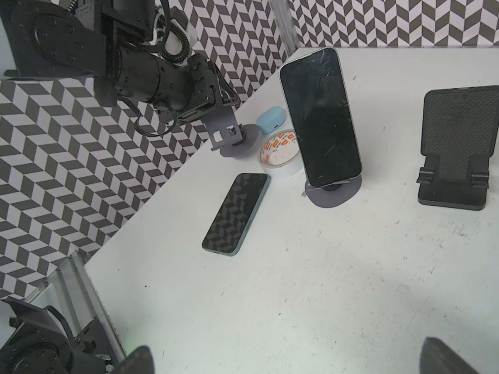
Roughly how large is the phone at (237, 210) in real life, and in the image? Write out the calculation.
Physical size ≈ 14.6 cm
Edges: (217, 252), (256, 173)
Size in the image = sqrt((256 - 217)^2 + (252 - 173)^2) = 88 px
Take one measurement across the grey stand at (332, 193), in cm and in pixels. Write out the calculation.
Physical size ≈ 7.4 cm
Edges: (307, 196), (358, 190)
Size in the image = sqrt((358 - 307)^2 + (196 - 190)^2) = 51 px
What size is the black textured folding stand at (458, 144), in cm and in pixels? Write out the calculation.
Physical size ≈ 12.3 cm
Edges: (451, 207), (465, 88)
Size in the image = sqrt((465 - 451)^2 + (207 - 88)^2) = 120 px
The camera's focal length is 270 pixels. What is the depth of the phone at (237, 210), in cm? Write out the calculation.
Distance from the camera = focal length * physical size / size in the image = 270 * 14.6 / 88 = 44.8 cm
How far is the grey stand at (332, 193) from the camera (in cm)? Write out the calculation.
Distance from the camera = focal length * physical size / size in the image = 270 * 7.4 / 51 = 39.2 cm
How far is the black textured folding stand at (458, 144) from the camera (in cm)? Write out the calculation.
Distance from the camera = focal length * physical size / size in the image = 270 * 12.3 / 120 = 27.7 cm
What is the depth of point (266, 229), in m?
0.415
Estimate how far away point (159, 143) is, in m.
0.633
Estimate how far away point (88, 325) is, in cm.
42.8
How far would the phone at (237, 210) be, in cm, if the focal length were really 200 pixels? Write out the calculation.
Distance from the camera = focal length * physical size / size in the image = 200 * 14.6 / 88 = 33.2 cm
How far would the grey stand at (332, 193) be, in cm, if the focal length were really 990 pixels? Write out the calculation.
Distance from the camera = focal length * physical size / size in the image = 990 * 7.4 / 51 = 143.6 cm
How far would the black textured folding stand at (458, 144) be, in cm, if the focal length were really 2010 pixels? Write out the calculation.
Distance from the camera = focal length * physical size / size in the image = 2010 * 12.3 / 120 = 206.0 cm
